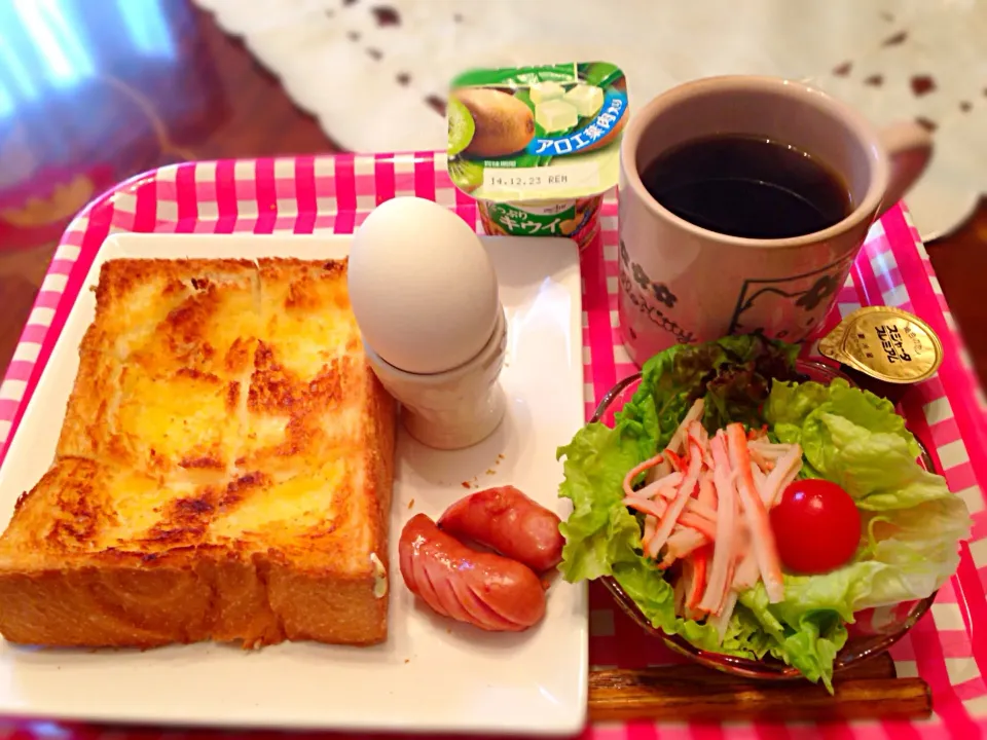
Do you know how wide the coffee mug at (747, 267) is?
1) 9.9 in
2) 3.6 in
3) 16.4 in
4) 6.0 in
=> 2
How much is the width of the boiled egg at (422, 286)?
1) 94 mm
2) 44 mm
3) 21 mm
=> 2
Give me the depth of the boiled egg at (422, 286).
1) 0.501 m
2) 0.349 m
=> 2
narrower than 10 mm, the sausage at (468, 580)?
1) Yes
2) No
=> 2
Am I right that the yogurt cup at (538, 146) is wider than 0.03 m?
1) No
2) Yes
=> 2
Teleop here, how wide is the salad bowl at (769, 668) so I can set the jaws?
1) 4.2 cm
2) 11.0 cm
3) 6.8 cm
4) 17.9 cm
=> 2
